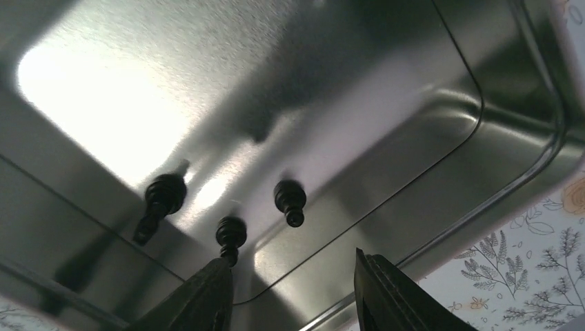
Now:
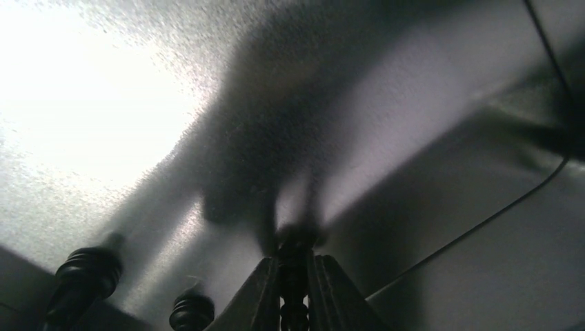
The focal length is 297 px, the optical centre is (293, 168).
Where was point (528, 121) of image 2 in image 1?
[457, 94]
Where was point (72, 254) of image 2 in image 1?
[155, 179]
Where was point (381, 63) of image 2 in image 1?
[367, 53]
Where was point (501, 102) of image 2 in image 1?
[440, 81]
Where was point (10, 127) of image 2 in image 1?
[133, 81]
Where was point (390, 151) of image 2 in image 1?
[372, 111]
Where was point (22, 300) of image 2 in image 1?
[108, 215]
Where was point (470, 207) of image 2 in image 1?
[424, 154]
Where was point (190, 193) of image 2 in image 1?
[241, 134]
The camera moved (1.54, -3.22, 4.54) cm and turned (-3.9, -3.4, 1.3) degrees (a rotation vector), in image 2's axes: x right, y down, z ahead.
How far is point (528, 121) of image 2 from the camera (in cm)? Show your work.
In image 1: (457, 94)
Lens distortion: small
Without the rotation = (457, 94) rotated by (3.9, 3.4, -1.3) degrees = (482, 65)
Parallax in y = 65 - 121 = -56 px
Pixels from centre = 65 - 168 = -103 px
Depth = (focal length * move down - pixels from centre * move ahead) / parallax = (297 * (-3.22) - (-103) * 4.54) / (-56) = (-956.34 - (-467.62)) / (-56) = -488.72 / (-56) = 8.7 cm
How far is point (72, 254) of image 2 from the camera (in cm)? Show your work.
In image 1: (155, 179)
Lens distortion: small
Without the rotation = (155, 179) rotated by (3.9, 3.4, -1.3) degrees = (176, 162)
Parallax in x = 176 - 72 = 104 px
Pixels from centre = 176 - 293 = -117 px
Depth = (focal length * move right - pixels from centre * move ahead) / parallax = (297 * 1.54 - (-117) * 4.54) / 104 = (457.38 - (-531.18)) / 104 = 988.56 / 104 = 9.5 cm
